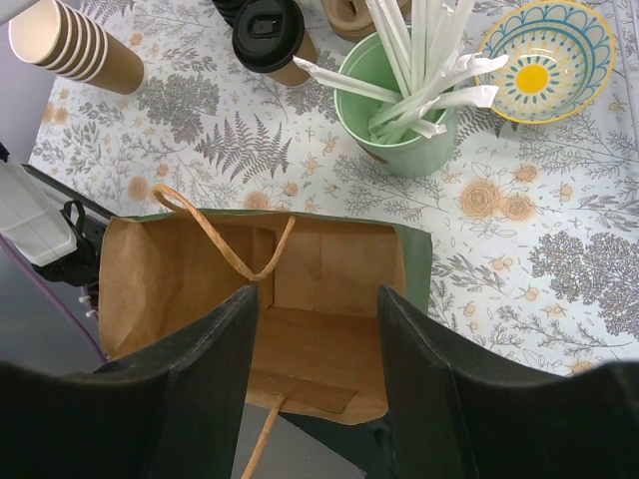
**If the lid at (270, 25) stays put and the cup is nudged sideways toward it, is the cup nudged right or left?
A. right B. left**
B.

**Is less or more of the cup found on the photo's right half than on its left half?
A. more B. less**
A.

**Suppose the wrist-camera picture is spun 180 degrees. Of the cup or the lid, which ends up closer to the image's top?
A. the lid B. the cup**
B.

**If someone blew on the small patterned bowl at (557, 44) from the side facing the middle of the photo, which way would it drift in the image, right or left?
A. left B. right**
B.

